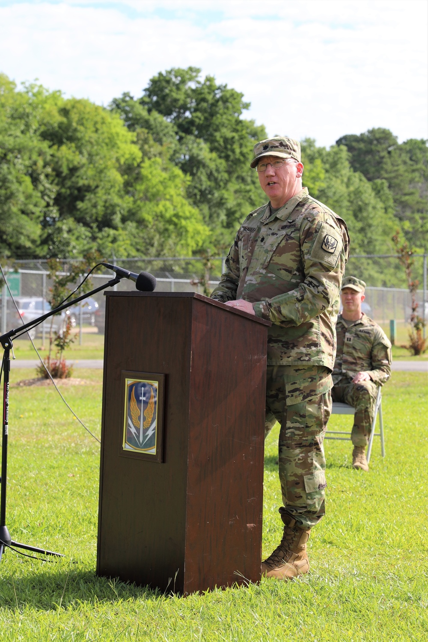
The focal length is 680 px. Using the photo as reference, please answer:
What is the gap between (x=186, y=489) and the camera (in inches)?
112

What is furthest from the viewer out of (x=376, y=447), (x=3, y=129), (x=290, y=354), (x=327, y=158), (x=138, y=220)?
(x=327, y=158)

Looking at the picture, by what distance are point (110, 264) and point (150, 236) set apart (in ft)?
116

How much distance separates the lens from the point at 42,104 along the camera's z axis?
128ft

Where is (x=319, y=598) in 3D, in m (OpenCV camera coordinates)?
(0.48, 1.26, 3.10)

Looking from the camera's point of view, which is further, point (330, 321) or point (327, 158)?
point (327, 158)

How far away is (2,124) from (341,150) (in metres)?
45.1

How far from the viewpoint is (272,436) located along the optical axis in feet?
27.9

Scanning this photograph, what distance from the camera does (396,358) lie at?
18.0 metres

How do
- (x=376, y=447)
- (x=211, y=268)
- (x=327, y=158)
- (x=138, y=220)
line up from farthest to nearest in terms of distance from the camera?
(x=327, y=158) > (x=138, y=220) > (x=211, y=268) > (x=376, y=447)

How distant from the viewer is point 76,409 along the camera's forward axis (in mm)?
9930

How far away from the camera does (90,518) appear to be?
15.4 ft

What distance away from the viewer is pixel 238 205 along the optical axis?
155ft

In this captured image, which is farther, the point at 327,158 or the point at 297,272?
the point at 327,158

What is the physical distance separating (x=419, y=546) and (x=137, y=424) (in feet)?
7.10

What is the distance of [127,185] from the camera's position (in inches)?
1582

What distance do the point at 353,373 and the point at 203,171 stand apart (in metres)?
40.7

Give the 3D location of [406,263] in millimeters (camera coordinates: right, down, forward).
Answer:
(4974, -1488, 17703)

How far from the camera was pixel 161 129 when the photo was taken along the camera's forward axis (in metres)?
46.8

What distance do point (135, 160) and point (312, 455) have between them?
37.6 meters

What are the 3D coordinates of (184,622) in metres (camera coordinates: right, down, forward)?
(-0.12, 1.21, 2.74)

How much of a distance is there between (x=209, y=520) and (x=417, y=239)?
66472 millimetres

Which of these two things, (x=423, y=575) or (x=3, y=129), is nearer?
(x=423, y=575)
